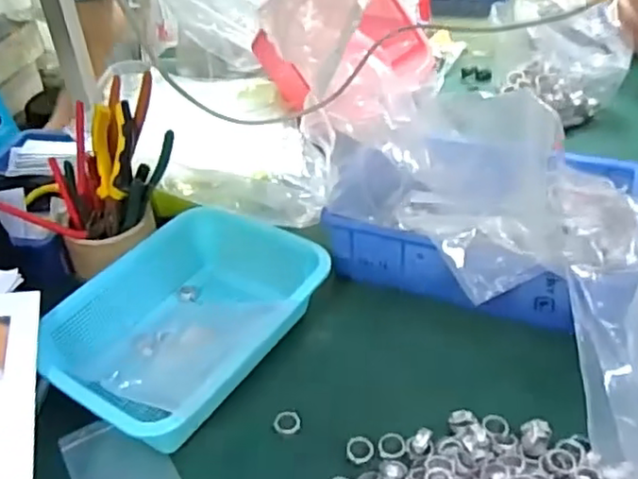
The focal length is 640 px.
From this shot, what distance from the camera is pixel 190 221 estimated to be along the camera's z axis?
0.703 metres

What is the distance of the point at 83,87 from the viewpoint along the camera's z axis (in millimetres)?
824

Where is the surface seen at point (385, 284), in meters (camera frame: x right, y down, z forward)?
(0.071, 0.049, 0.700)

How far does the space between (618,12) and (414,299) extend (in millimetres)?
785

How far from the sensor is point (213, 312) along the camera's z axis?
67.7 cm

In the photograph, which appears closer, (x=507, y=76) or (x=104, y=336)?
(x=104, y=336)

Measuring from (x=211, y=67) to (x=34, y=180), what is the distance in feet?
1.167

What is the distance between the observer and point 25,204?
2.312 ft

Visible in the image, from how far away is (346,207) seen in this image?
2.213 ft

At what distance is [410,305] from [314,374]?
13.3 centimetres

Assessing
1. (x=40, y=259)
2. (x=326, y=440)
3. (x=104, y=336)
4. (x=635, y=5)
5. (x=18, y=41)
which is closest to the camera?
(x=326, y=440)

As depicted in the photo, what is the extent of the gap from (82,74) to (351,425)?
571 millimetres

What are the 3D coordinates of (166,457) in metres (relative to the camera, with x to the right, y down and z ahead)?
(-0.132, 0.189, 0.543)

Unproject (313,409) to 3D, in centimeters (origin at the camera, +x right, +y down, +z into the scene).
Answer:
(-0.5, 15.2, 57.5)

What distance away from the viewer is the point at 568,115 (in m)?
0.927

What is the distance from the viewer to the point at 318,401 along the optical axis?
1.903 feet

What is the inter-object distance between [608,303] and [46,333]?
49.6 centimetres

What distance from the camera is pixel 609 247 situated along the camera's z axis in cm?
59.7

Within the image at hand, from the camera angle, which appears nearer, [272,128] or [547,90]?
[272,128]

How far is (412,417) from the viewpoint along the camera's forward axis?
0.565 meters

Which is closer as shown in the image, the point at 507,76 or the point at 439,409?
the point at 439,409

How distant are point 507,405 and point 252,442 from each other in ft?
0.726

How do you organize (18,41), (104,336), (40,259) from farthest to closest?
(18,41) > (40,259) > (104,336)
